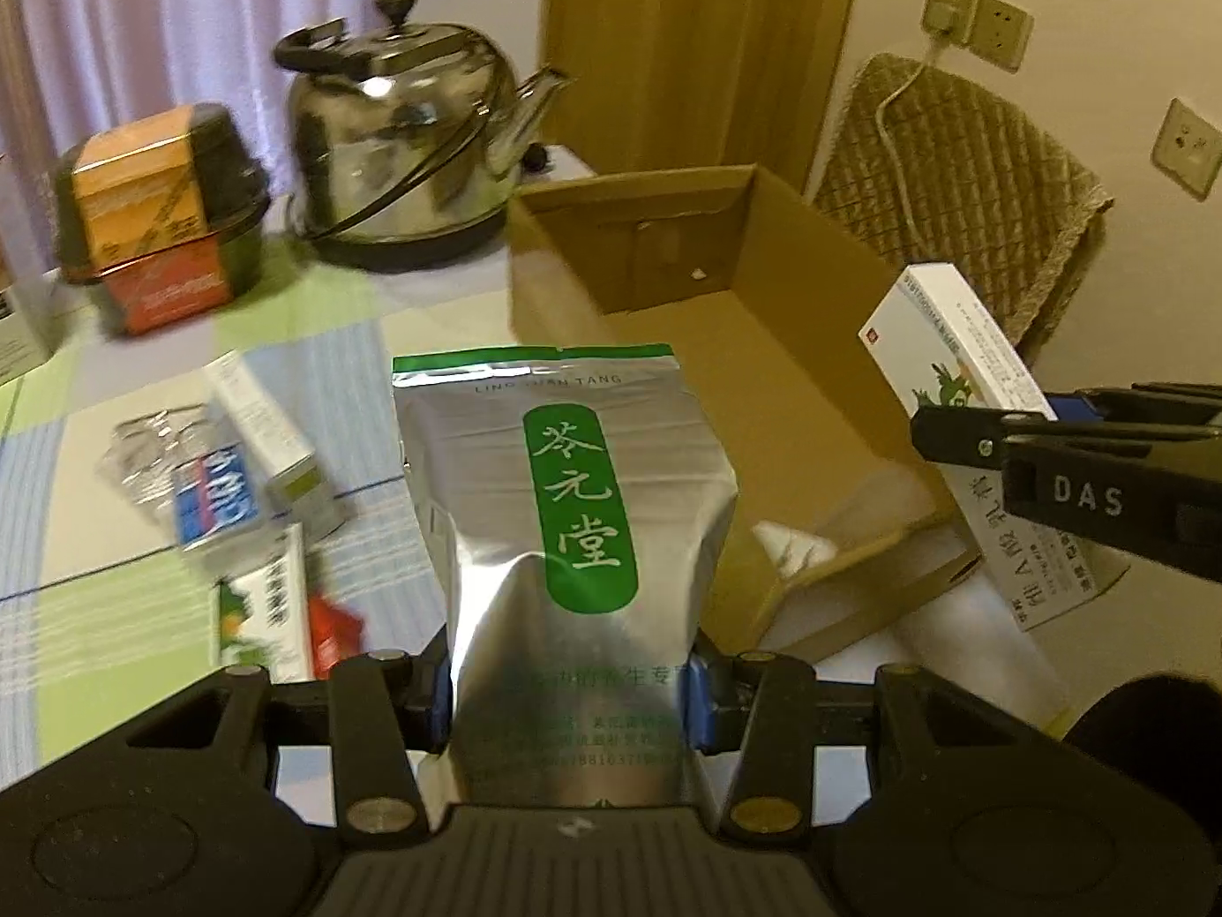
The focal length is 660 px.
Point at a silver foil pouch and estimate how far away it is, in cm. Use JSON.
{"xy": [570, 479], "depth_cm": 13.8}
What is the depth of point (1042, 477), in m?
0.124
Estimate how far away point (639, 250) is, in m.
0.495
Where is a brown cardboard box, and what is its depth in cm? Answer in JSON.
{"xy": [717, 264], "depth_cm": 54.0}
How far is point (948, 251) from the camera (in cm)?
72.1
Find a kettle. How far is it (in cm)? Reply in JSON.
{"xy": [413, 129], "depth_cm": 47.5}
